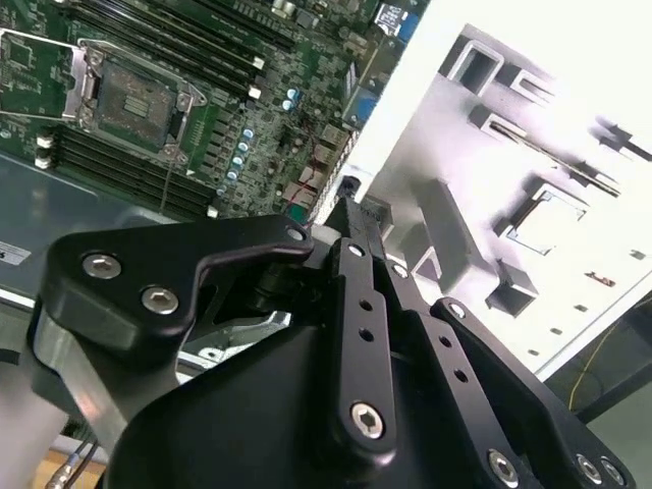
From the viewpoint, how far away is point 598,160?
35.2cm

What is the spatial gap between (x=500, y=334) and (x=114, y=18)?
48.9cm

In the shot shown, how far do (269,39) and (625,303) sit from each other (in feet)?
1.496

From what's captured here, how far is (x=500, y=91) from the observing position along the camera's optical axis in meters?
0.326

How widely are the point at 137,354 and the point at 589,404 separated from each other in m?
2.191

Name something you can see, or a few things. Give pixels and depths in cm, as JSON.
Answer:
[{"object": "motherboard socket", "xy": [132, 97], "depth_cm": 32.4}]

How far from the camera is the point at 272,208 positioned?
37.7 centimetres

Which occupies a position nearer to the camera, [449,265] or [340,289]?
[340,289]

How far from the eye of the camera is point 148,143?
34.5cm

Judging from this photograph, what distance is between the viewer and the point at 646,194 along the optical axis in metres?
0.376

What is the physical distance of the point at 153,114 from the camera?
0.331 meters

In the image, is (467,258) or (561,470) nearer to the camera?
(561,470)

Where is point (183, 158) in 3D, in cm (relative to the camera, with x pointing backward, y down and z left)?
(-35.4, -7.3, 12.4)

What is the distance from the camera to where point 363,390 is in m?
0.069

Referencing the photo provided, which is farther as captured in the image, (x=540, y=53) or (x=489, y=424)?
(x=540, y=53)

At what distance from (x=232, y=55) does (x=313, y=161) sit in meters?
0.101

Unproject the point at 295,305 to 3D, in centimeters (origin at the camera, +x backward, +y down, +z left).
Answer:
(-11.4, 1.8, 0.8)

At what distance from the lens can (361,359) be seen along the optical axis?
0.251ft
